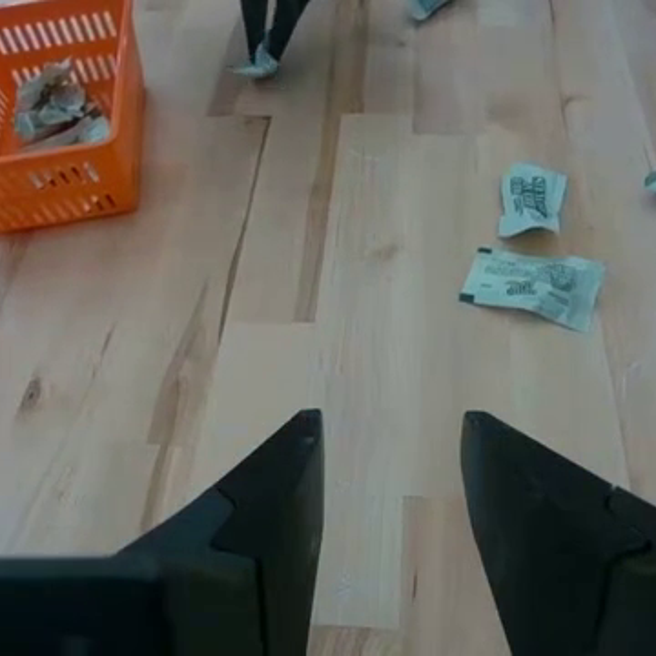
Relative to the gripper, the packets seen at x=533, y=288 is on the right.
Along where the gripper points, the separation between its tips and the packets seen at x=533, y=288 is 16 cm.
